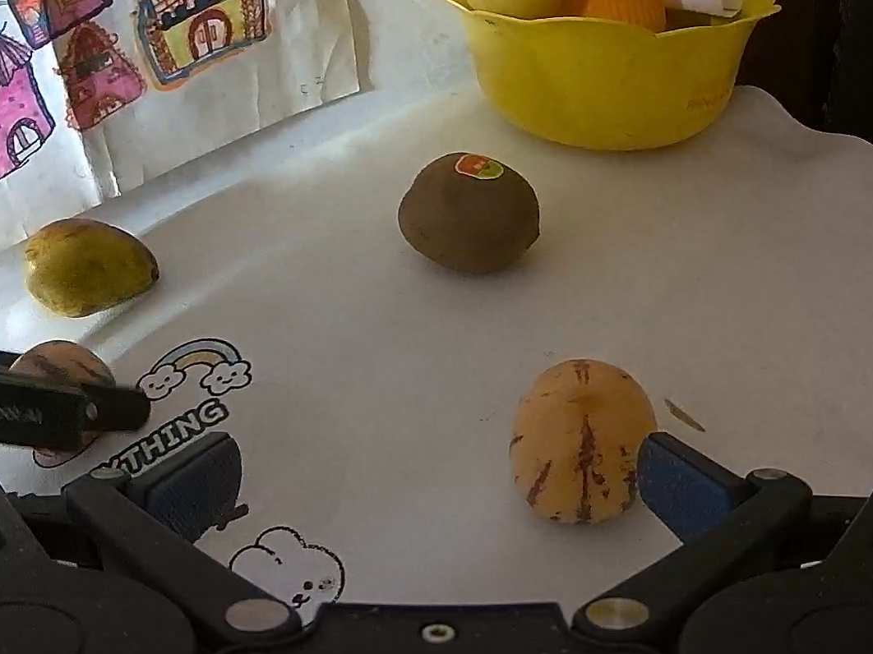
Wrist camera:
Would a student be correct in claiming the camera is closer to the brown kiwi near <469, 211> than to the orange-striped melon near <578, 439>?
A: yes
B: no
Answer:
B
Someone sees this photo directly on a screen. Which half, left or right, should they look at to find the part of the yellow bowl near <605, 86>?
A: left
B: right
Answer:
B
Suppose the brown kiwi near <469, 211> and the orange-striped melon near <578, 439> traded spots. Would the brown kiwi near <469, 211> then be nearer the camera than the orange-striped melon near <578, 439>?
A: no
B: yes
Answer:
B
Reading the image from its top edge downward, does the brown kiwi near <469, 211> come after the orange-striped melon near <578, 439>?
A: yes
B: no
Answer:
B
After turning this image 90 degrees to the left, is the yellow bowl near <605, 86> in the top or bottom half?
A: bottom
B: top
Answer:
B
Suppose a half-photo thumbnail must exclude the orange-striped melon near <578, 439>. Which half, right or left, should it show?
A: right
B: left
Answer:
B
